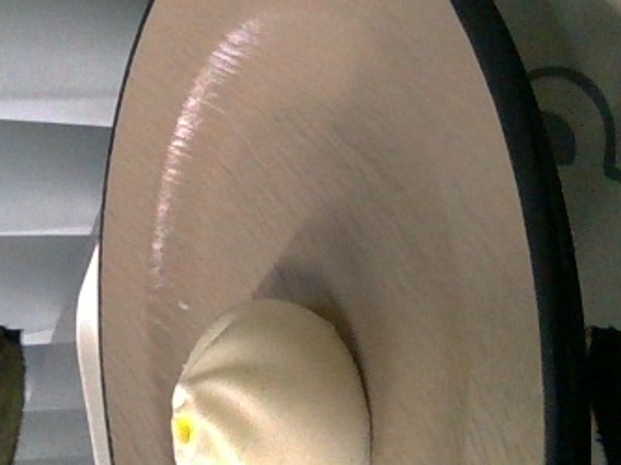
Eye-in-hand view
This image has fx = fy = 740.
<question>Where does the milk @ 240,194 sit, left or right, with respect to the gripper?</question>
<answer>not in view</answer>
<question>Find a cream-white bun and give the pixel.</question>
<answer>274,423</answer>
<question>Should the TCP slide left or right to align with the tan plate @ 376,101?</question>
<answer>right</answer>
